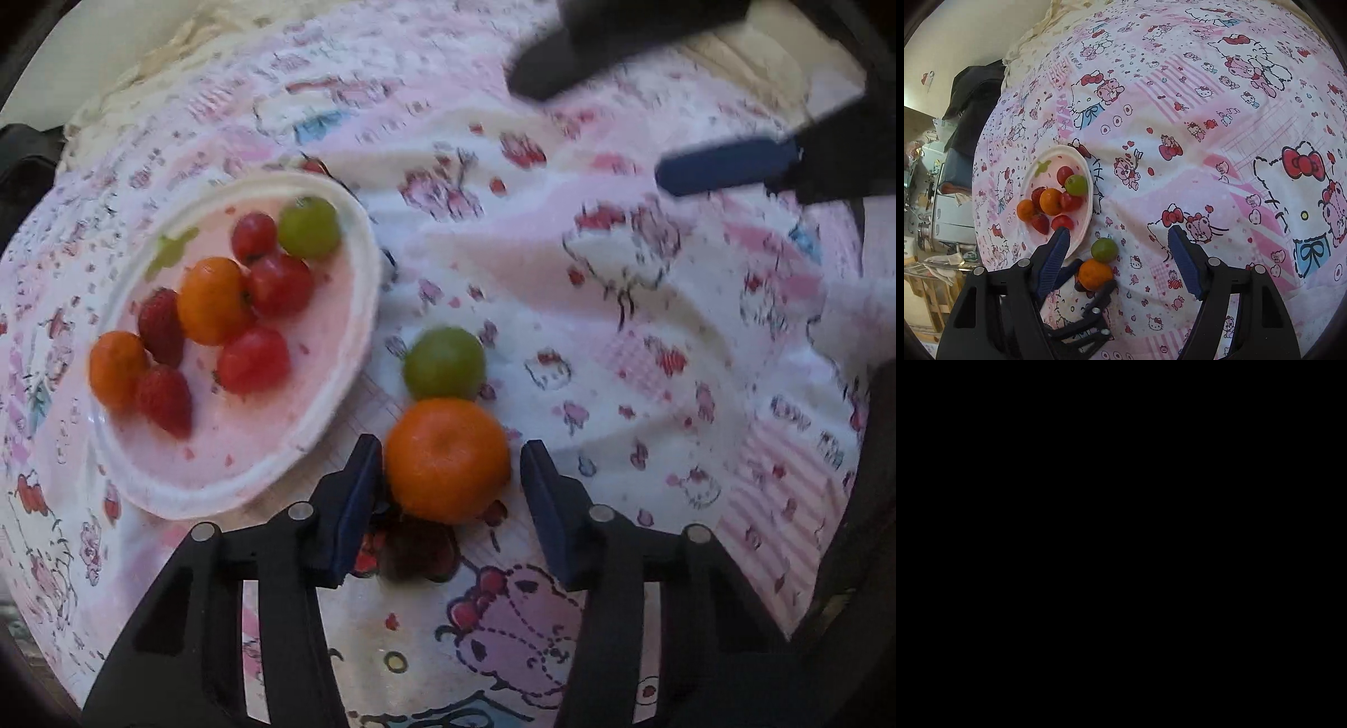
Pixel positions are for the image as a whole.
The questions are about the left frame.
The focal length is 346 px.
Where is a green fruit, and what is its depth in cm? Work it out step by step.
Pixel: (444, 362)
Endpoints: (402, 363), (485, 362)
Apparent size = √((485 − 402)² + (363 − 362)²) = 83 px
Actual size ≈ 3.1 cm
Depth = focal length × actual size / apparent size = 346 × 3.1 / 83 = 12.9 cm
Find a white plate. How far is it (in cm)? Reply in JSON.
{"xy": [367, 269], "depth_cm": 14.3}
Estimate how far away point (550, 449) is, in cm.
12.3
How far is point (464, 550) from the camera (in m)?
0.110
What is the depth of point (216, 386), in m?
0.146
